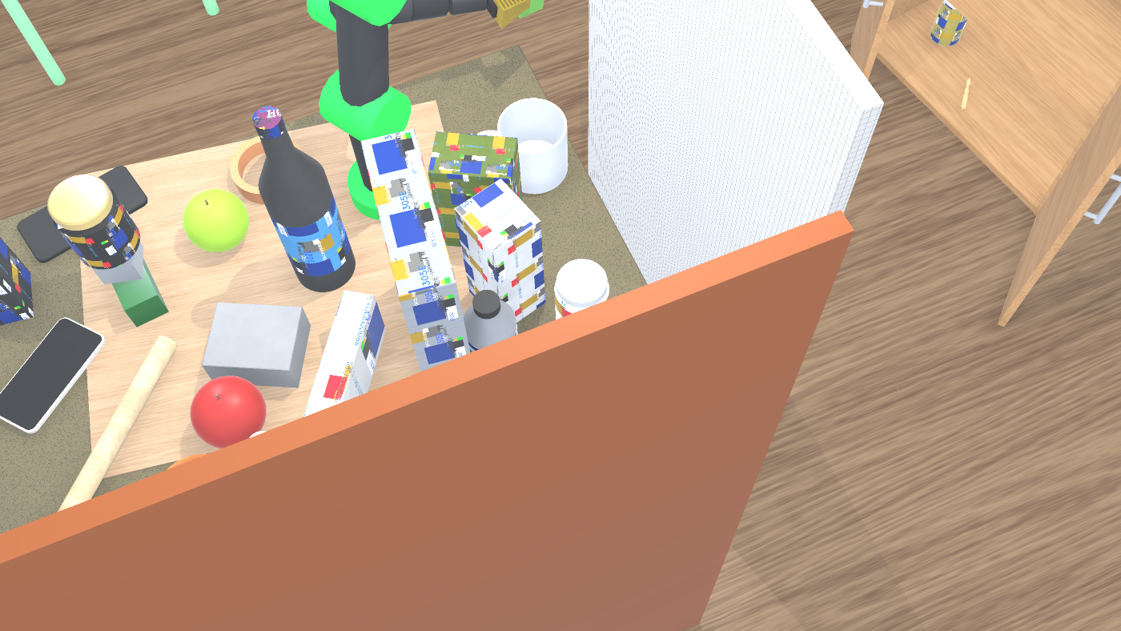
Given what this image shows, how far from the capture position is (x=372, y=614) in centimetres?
114.2

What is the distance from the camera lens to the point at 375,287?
4.631ft

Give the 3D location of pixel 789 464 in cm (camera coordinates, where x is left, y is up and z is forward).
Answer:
(-42.5, -27.5, 208.3)

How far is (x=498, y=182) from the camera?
1.26m

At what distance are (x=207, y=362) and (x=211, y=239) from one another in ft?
0.55

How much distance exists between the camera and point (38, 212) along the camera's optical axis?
146.5 cm

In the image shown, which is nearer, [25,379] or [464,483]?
[464,483]

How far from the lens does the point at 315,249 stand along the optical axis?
1.32 meters

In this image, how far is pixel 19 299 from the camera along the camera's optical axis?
137.1 centimetres

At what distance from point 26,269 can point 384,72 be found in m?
0.55

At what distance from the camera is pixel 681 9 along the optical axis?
1280 mm

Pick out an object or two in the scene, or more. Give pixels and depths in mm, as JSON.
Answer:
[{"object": "jar", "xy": [94, 222], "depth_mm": 1248}, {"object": "box", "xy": [348, 352], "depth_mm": 1269}]

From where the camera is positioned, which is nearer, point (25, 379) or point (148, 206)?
point (25, 379)

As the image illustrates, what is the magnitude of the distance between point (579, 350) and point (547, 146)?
740 mm

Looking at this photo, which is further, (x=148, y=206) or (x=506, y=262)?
(x=148, y=206)

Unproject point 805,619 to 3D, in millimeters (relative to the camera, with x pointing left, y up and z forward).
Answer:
(-425, -527, 1948)

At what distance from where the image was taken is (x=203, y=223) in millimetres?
1381

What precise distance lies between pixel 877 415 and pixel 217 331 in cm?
129.4
